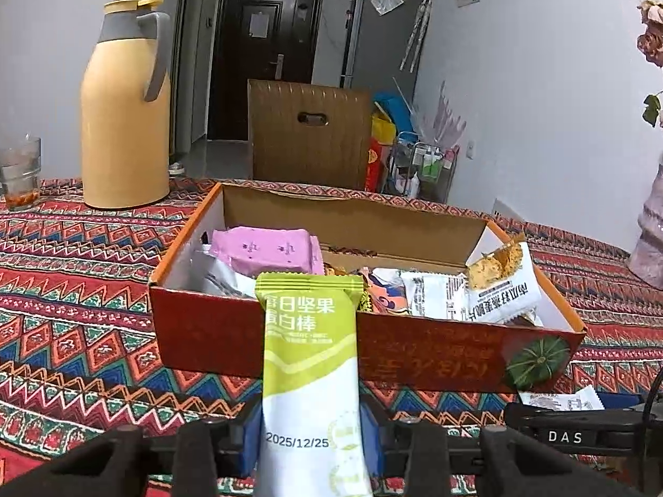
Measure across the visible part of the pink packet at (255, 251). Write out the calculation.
Real size: about 8.7 cm
Edges: (210, 251), (320, 251)
Size in pixels = 320 - 210 = 110 px
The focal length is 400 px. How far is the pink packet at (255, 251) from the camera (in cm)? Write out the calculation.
Depth = focal length * real size / size in pixels = 400 * 8.7 / 110 = 31.6 cm
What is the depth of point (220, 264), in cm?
23.6
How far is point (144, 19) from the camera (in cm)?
38.0
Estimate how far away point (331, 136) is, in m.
1.10
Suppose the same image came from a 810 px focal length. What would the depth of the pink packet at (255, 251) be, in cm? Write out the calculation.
Depth = focal length * real size / size in pixels = 810 * 8.7 / 110 = 64.1 cm
